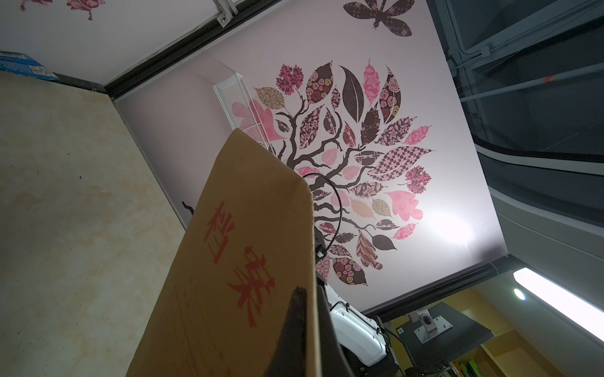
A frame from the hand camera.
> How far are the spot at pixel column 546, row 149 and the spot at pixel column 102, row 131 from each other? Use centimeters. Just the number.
374.9
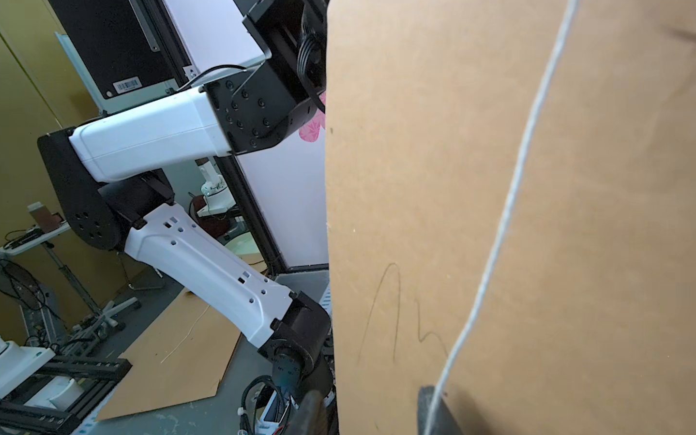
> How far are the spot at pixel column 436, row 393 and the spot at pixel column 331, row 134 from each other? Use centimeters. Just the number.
9.4
